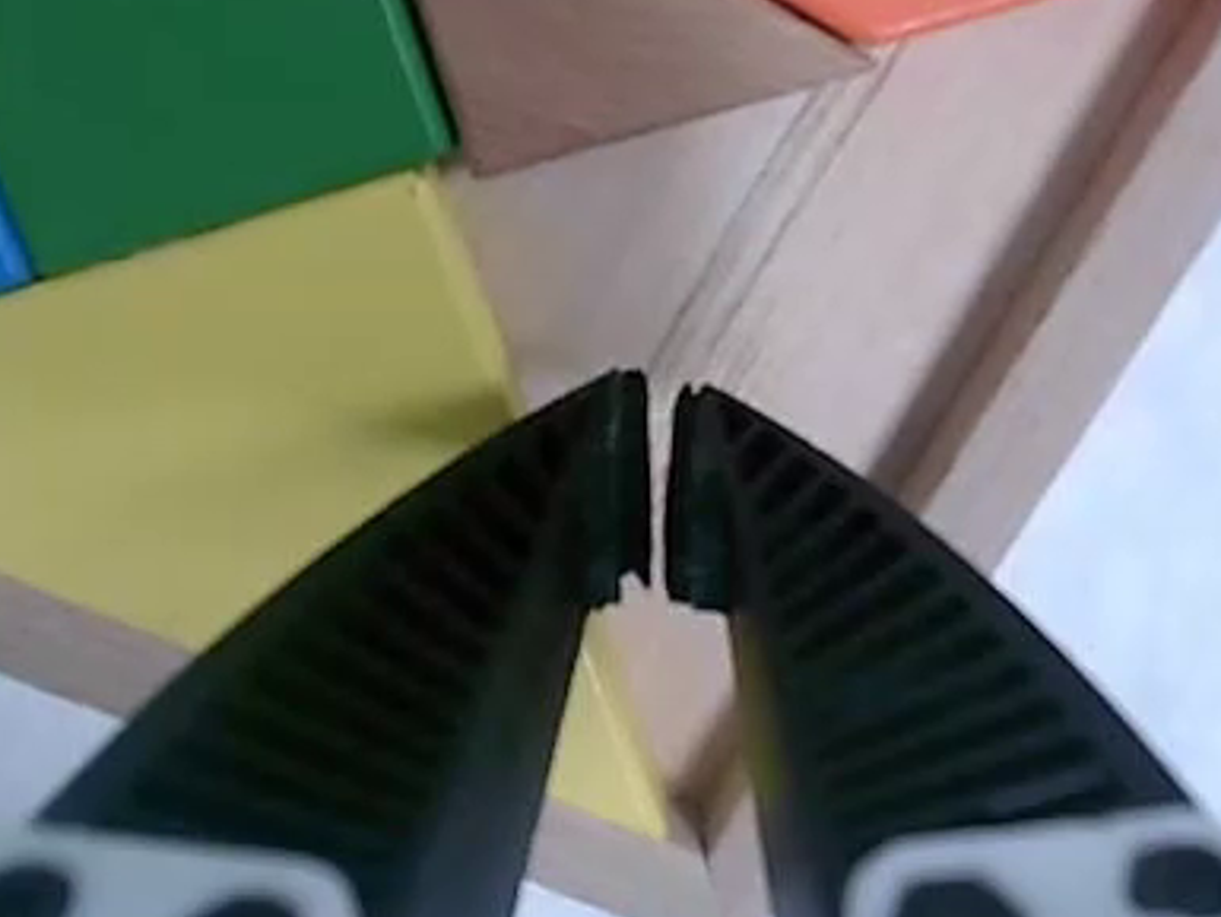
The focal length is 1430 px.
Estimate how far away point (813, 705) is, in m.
0.092
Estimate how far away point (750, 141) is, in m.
0.128
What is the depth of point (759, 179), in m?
0.129
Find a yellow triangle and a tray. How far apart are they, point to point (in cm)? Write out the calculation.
Yellow triangle: pixel (156, 420), depth ~ 12.6 cm
Tray: pixel (1152, 214), depth ~ 12.6 cm
Offset in the image plane ~ 9.0 cm
Depth offset = 12.6 - 12.6 = 0.0 cm
Distance = sqrt(offset in the image plane**2 + depth offset**2) = sqrt(9.0**2 + 0.0**2) = 9.0 cm
